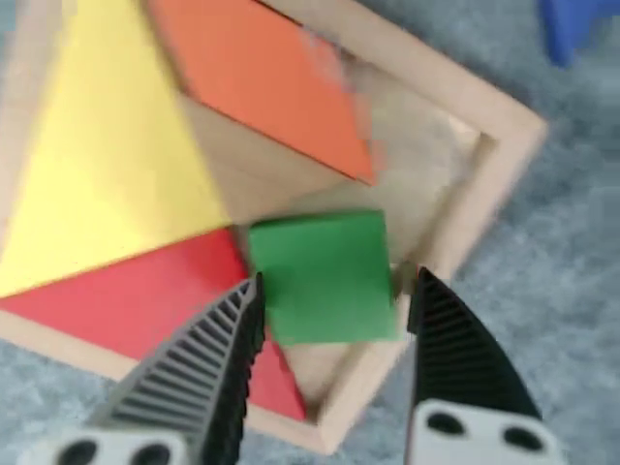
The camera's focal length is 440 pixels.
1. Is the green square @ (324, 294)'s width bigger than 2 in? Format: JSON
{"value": false}
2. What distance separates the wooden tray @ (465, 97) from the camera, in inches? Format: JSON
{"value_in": 4.2}
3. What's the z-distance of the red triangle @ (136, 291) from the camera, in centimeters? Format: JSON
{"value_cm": 12.2}
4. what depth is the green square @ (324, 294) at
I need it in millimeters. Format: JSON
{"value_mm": 120}
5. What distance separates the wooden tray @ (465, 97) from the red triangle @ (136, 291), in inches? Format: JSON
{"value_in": 3.9}
